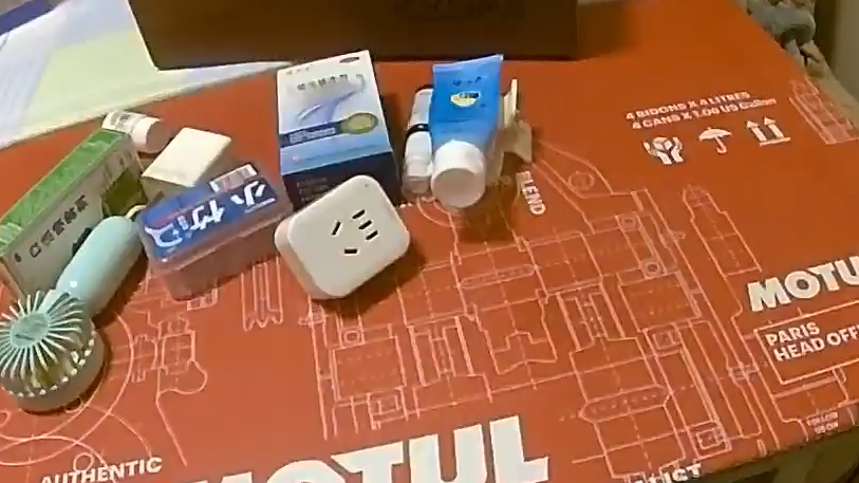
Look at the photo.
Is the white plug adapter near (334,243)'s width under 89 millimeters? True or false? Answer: True
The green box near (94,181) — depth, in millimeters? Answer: 461 millimeters
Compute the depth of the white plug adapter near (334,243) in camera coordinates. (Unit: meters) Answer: 0.400 meters
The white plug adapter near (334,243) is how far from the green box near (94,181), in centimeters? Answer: 17.0 centimeters
